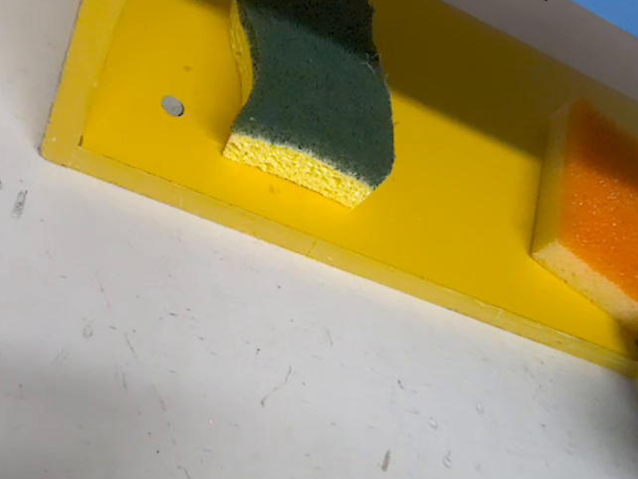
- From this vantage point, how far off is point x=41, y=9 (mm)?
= 273
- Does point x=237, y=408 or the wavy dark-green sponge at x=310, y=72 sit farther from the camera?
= wavy dark-green sponge at x=310, y=72
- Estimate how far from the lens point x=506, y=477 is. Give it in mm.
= 277
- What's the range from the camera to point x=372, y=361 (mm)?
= 270
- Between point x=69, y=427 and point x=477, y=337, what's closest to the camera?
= point x=69, y=427
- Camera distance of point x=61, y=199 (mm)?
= 233
